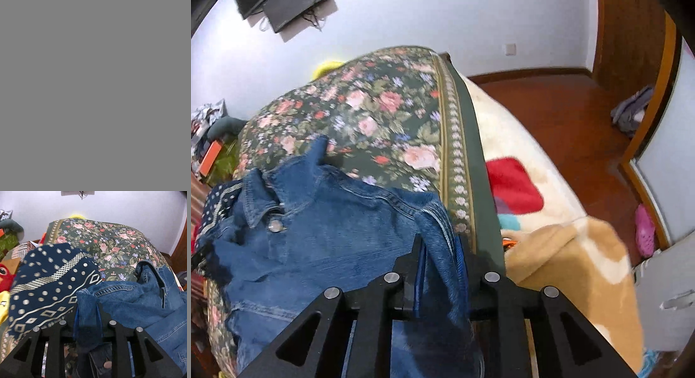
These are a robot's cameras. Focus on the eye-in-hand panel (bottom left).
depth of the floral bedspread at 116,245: 39 cm
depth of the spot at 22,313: 9 cm
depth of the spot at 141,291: 17 cm
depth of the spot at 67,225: 35 cm
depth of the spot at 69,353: 16 cm
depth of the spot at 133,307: 15 cm
